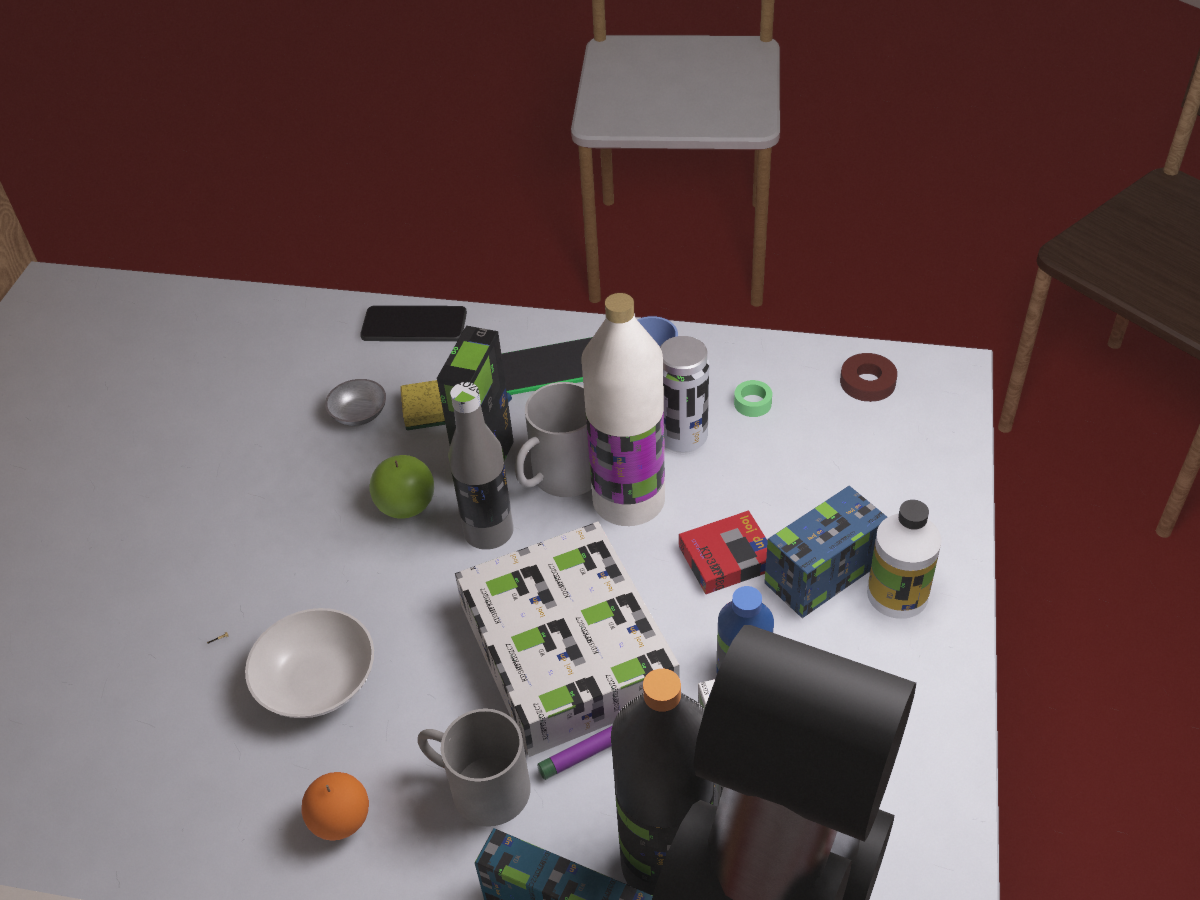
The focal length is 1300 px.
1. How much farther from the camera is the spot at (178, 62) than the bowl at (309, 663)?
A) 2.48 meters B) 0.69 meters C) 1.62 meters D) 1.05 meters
A
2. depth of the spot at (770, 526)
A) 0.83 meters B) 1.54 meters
B
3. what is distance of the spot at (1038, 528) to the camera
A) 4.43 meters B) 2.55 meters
B
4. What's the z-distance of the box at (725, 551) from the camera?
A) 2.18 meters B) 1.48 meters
B
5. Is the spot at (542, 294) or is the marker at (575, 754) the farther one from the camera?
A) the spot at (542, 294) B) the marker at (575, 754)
A
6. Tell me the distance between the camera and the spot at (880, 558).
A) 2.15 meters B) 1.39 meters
B
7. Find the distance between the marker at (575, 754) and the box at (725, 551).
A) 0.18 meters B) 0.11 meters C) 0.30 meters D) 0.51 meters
C
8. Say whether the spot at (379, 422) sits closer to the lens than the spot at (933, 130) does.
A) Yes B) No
A
